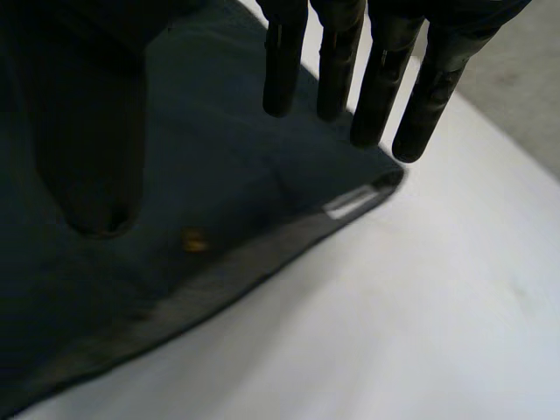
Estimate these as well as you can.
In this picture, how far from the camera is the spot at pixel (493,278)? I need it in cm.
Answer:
roughly 36.1cm
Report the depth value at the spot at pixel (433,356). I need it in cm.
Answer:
roughly 27.0cm
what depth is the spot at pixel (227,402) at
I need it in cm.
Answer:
roughly 19.3cm
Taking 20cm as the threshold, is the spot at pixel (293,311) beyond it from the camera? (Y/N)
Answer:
Y
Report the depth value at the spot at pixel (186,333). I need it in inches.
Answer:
roughly 8.2in
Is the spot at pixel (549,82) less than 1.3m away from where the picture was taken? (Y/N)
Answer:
Y
